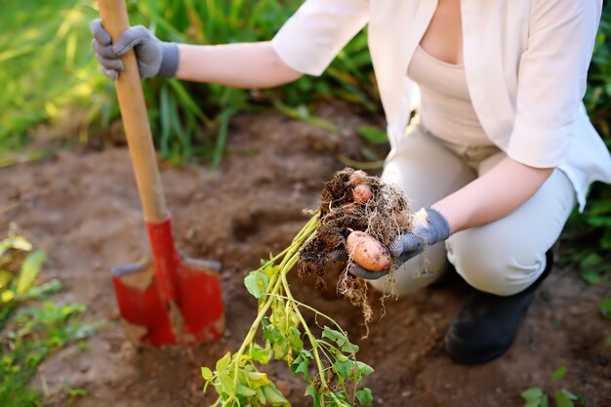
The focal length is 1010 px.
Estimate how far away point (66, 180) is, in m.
2.68
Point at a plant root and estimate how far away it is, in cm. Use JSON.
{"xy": [348, 221], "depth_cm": 156.4}
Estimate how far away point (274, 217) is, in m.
2.45
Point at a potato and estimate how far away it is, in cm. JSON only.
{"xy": [368, 252], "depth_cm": 151.3}
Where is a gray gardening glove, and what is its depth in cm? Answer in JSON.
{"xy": [412, 240], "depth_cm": 157.6}
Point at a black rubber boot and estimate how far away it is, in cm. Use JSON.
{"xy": [489, 323], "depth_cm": 203.0}
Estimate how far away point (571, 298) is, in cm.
220.7
